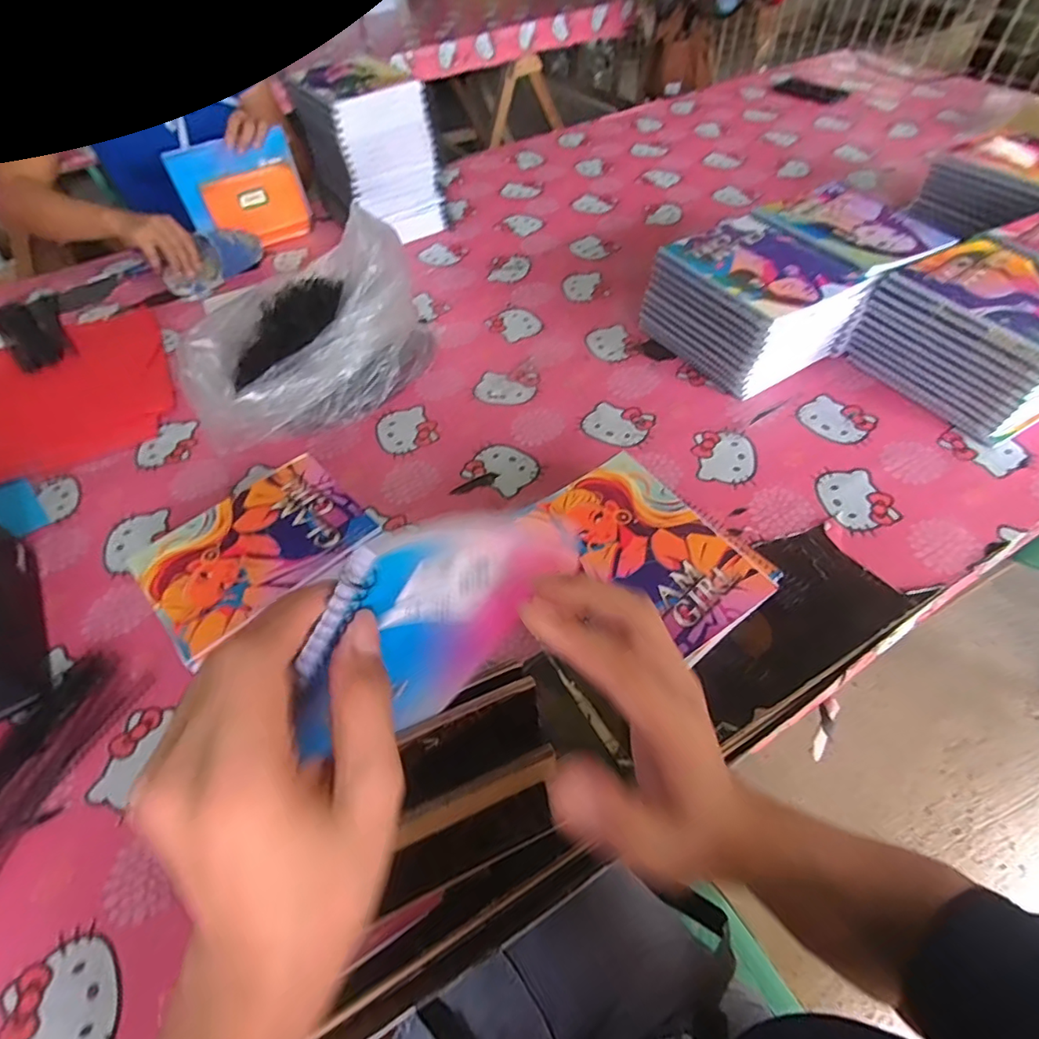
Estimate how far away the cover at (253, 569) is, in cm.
52.8
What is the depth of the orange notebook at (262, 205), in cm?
99.7
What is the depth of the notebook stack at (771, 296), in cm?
70.4
